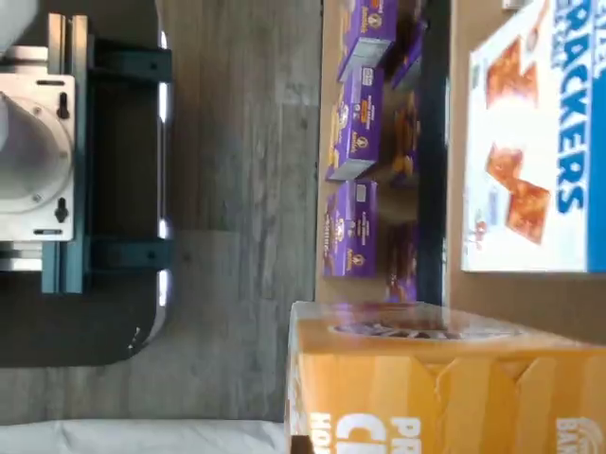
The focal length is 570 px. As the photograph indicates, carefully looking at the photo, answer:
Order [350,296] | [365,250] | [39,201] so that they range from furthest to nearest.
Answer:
[350,296]
[365,250]
[39,201]

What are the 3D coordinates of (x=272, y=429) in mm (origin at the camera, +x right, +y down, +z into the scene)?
(-68, 336, 1000)

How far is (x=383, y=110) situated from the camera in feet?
3.414

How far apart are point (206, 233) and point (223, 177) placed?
0.109 metres

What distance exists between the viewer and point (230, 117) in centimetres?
107.5

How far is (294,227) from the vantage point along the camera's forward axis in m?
1.075

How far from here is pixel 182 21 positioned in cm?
107.7

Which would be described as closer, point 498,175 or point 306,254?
point 498,175

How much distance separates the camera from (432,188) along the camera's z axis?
40.4cm

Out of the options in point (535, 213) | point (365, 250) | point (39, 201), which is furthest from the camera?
point (365, 250)

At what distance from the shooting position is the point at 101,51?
696 millimetres

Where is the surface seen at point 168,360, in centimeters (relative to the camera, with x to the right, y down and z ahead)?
(-25.8, 22.3, 103.2)

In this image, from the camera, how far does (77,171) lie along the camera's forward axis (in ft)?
2.125

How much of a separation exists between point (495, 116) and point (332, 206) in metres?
0.605

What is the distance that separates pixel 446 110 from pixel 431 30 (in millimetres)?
74

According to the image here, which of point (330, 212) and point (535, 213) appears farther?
point (330, 212)

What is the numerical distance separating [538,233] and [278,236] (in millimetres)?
817

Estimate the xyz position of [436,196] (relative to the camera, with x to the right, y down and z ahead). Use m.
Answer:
(0.087, -0.028, 0.392)

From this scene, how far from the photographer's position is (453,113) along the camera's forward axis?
0.372 m

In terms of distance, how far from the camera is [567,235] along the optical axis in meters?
0.248

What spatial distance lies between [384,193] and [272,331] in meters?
0.328

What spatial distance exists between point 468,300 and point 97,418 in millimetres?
849

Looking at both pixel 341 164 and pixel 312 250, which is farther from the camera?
pixel 312 250
